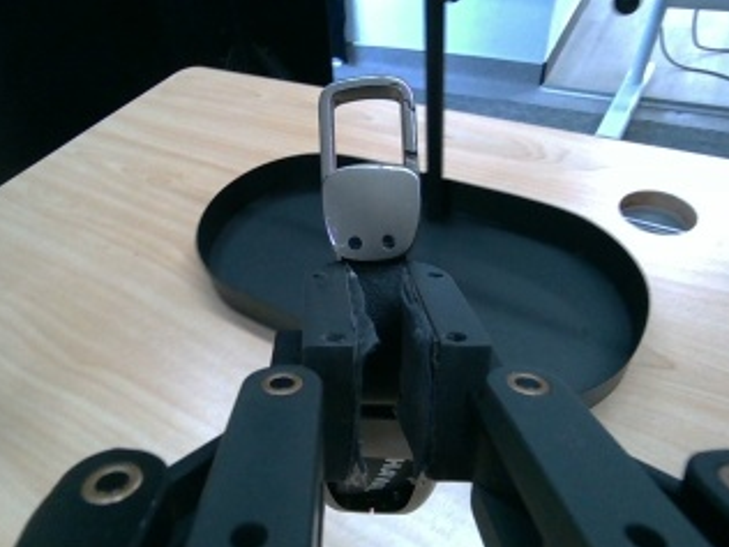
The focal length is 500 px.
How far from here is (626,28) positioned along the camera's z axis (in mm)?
2008

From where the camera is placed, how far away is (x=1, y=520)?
0.250 metres

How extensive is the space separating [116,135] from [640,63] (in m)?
1.655

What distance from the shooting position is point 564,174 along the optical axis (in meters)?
0.414

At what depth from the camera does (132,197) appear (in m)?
0.437

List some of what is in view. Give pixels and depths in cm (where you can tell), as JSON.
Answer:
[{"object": "tray", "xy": [536, 285], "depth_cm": 33.0}, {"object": "thin post", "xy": [434, 102], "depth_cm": 30.4}, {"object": "silver metal clip", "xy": [372, 171]}]

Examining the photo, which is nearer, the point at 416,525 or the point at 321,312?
the point at 321,312

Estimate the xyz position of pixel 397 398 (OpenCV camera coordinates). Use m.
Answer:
(0.006, 0.024, 0.096)

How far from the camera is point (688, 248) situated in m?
0.346

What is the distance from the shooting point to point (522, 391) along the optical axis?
0.072 metres

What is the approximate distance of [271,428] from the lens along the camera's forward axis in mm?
61

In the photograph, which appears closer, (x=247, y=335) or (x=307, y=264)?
(x=247, y=335)

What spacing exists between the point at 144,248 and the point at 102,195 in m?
0.100

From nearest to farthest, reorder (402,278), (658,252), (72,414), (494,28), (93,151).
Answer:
1. (402,278)
2. (72,414)
3. (658,252)
4. (93,151)
5. (494,28)

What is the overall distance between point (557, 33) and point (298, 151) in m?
1.702

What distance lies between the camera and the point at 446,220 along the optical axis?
1.245 ft

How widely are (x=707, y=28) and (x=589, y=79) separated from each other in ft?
1.945

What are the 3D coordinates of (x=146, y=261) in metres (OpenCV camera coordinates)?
(-0.169, -0.009, 0.376)
